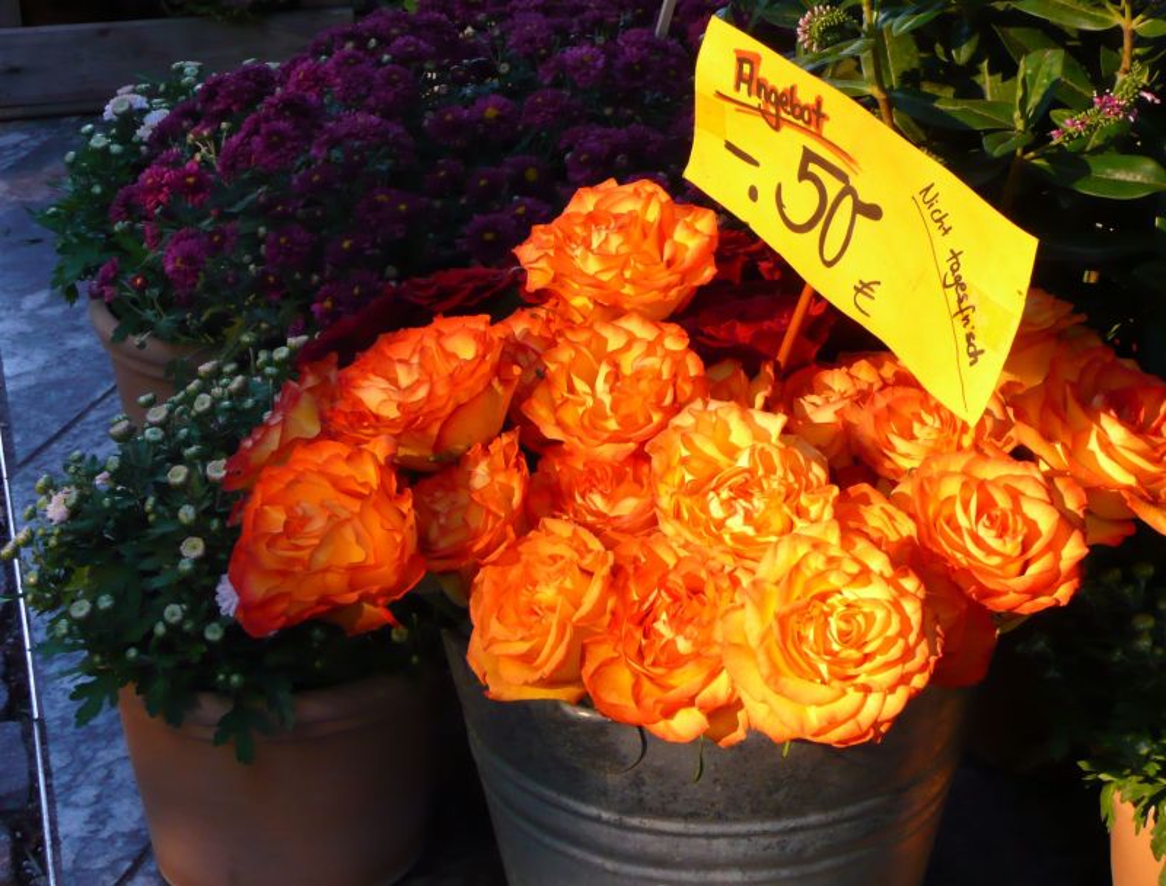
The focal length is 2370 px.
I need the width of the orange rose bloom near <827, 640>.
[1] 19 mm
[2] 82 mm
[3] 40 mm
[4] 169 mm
2
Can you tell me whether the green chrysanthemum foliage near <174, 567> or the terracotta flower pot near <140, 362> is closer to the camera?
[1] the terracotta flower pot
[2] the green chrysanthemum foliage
2
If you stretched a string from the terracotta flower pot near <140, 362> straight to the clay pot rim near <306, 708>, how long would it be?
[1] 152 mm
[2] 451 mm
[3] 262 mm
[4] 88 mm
2
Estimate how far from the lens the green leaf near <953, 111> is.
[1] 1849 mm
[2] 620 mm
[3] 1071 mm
3
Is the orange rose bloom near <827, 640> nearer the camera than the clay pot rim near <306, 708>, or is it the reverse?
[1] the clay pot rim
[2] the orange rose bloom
2
